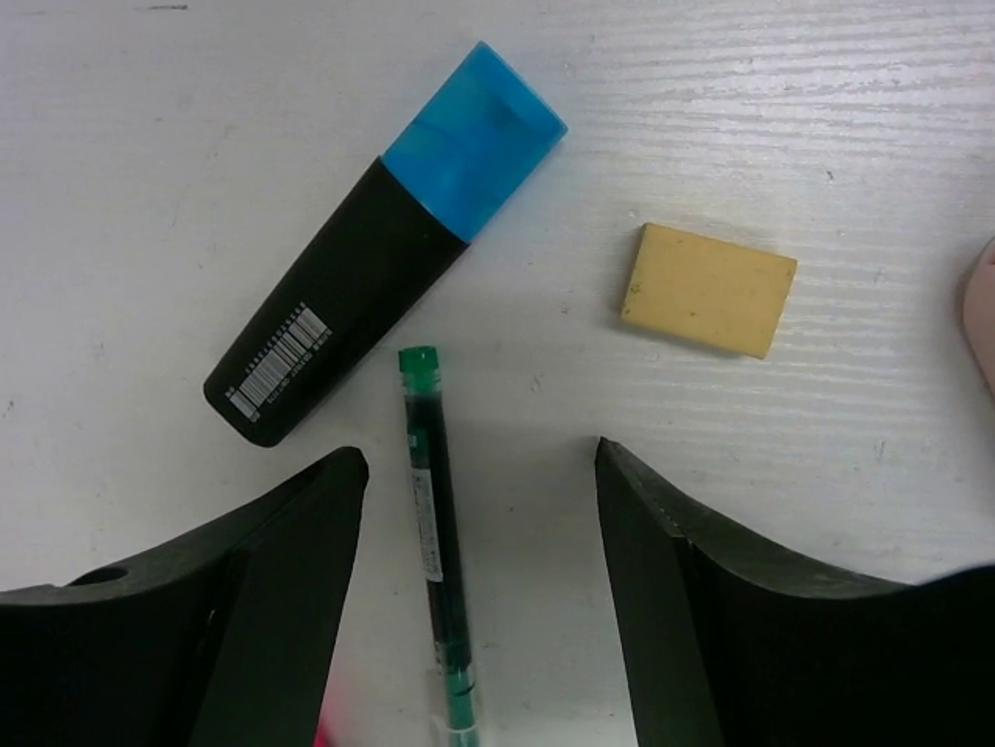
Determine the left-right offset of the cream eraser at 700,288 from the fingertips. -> The arm's lateral step to align the jaws with the cream eraser at 700,288 is 47 mm to the right.
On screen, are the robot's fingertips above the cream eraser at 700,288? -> No.
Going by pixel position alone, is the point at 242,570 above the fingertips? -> No.
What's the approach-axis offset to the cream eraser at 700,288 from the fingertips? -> Only counting the approach direction, the cream eraser at 700,288 is forward of the fingertip plane by 15 mm.
